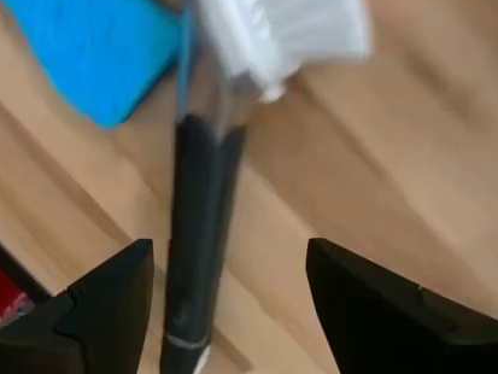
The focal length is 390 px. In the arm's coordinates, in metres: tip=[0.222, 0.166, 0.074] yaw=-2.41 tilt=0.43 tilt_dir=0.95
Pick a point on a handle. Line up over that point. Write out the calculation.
Handle: pixel (198, 211)
Going straight down, the gripper lands at: (294, 154)
Gap right in the picture: about -0.040 m
Gap up in the picture: about -0.028 m
Picture right, in the arm's axes = (cos(yaw), sin(yaw)) = (cos(-2.41), sin(-2.41)) = (-0.744, -0.668)
Picture up, in the arm's axes = (-sin(yaw), cos(yaw)) = (0.668, -0.744)
Move = gap right * picture right + gap up * picture up = -0.040 * (-0.744, -0.668) + (-0.028) * (0.668, -0.744) = (0.011, 0.048) m
New position = tip + move = (0.222, 0.166) + (0.011, 0.048) = (0.233, 0.214) m
Distance to move = sqrt(0.011^2 + 0.048^2) = 0.049 m
Lined up to begin with (within 0.02 m)? 0.049 >= 0.02, so no
